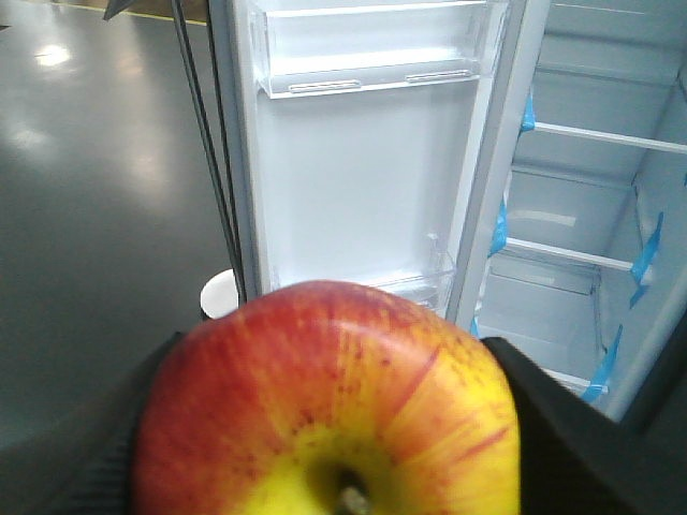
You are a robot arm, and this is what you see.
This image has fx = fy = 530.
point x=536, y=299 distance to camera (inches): 56.0
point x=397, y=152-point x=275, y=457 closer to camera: point x=275, y=457
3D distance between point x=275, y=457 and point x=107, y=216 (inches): 92.9
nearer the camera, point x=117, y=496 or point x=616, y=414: point x=117, y=496
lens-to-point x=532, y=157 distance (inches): 51.5
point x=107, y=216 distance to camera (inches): 87.9
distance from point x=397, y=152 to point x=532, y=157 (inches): 27.6
